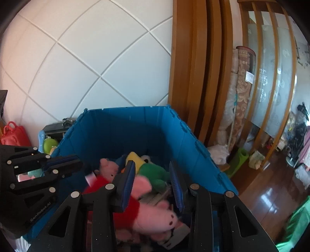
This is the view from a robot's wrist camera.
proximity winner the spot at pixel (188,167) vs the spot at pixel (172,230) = the spot at pixel (172,230)
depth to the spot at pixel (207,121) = 85.8 cm
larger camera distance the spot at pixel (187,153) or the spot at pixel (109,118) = the spot at pixel (109,118)
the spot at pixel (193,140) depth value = 32.1 cm
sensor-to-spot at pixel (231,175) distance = 107.6 cm
